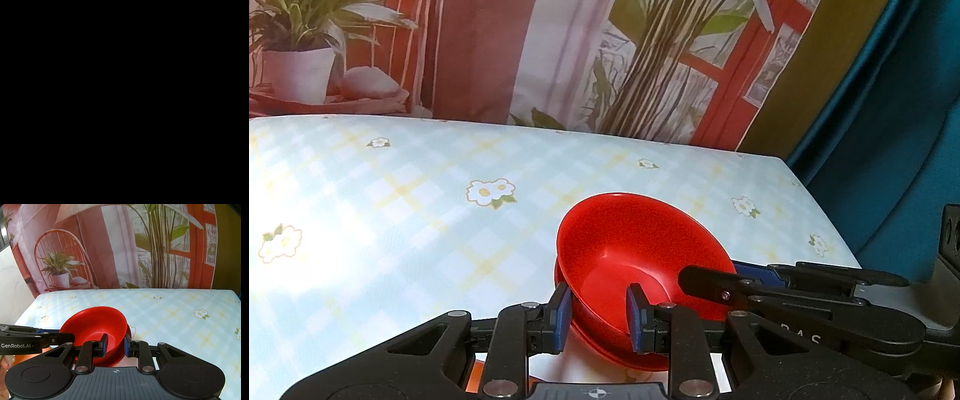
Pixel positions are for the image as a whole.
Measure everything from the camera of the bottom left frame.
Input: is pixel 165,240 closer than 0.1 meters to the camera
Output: Nope.
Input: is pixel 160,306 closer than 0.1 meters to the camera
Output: Nope.
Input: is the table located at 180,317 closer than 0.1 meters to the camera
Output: Nope.
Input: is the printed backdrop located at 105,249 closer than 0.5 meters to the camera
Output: Yep.
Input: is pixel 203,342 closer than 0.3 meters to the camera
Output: Yep.
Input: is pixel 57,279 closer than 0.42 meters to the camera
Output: Nope.
